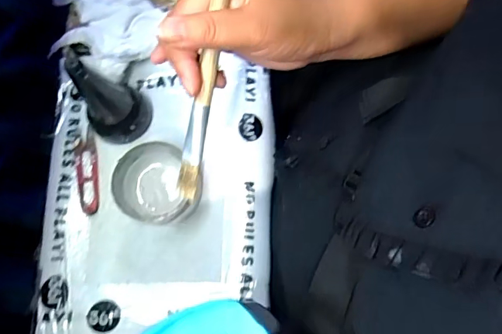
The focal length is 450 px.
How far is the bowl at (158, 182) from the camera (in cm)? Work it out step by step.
Edge pixels: (111, 182), (201, 182)
Physical size: about 9.7 cm
Apparent size = 201 - 111 = 90 px
Distance = focal length * physical size / apparent size = 450 * 9.7 / 90 = 48.5 cm
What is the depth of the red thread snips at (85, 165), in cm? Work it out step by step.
Edge pixels: (85, 127), (88, 216)
Physical size: about 10.0 cm
Apparent size = sqrt((88 - 85)^2 + (216 - 127)^2) = 89 px
Distance = focal length * physical size / apparent size = 450 * 10.0 / 89 = 50.6 cm
